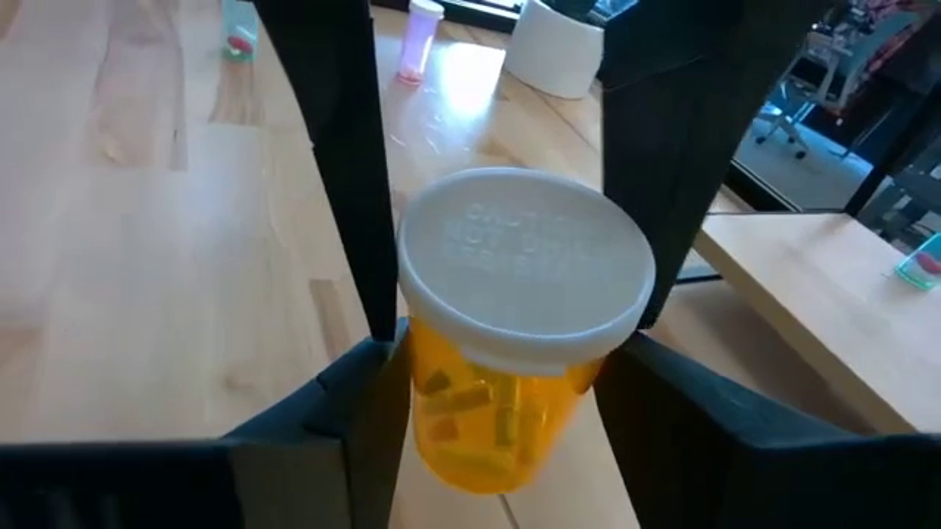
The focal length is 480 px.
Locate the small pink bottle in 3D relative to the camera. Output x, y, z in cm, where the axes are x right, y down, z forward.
(-4.5, -17.9, 38.2)

